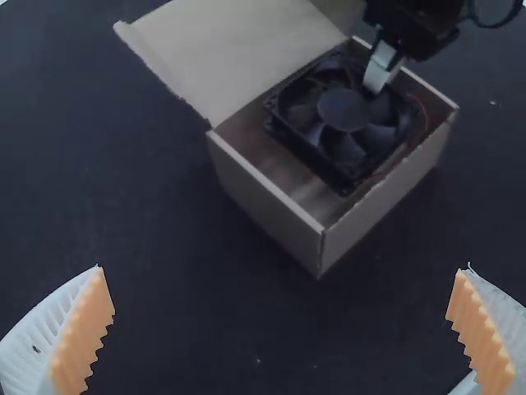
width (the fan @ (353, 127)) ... 9.7 centimetres
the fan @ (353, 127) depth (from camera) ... 33.5 centimetres
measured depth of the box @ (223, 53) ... 36.6 centimetres
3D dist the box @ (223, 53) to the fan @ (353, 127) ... 13.0 centimetres
